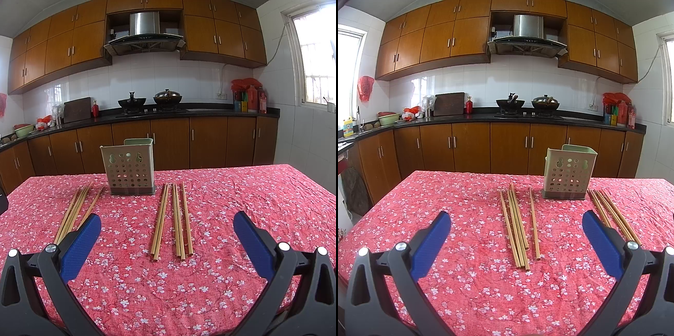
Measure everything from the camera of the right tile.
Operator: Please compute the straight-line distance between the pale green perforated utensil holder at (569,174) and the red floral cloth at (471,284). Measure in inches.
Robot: 14 inches.
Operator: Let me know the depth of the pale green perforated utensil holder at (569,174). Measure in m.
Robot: 0.40 metres.
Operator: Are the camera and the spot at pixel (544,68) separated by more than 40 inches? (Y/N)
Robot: Y.
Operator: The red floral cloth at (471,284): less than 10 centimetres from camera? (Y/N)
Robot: N.
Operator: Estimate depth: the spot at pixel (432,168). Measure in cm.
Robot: 165 centimetres.
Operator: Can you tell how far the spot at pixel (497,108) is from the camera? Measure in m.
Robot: 1.98 metres.
